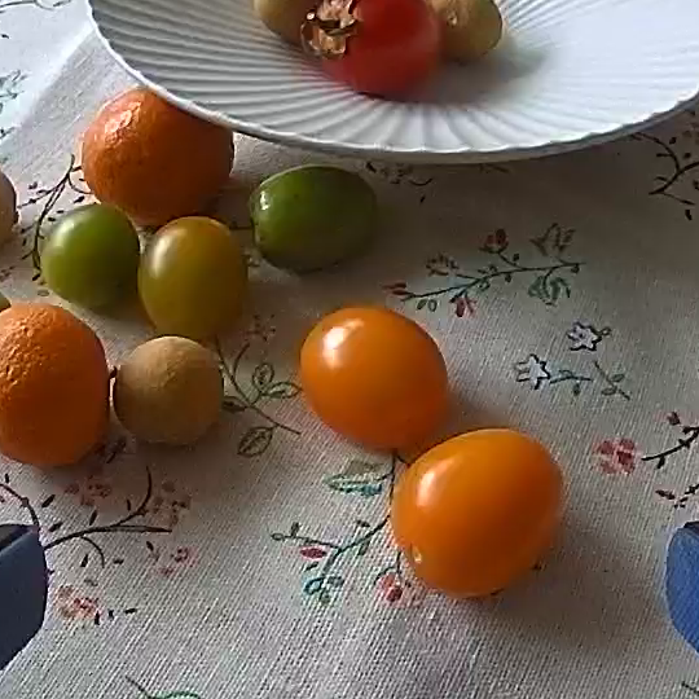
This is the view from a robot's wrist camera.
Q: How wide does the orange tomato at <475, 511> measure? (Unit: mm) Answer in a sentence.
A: Edge to edge, the orange tomato at <475, 511> spans 34 mm.
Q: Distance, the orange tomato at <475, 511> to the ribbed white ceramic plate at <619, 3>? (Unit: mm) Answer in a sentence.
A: The distance from the orange tomato at <475, 511> to the ribbed white ceramic plate at <619, 3> is 197 mm.
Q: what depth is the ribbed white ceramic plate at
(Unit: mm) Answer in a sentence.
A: The ribbed white ceramic plate lies at roughly 303 mm from the camera.
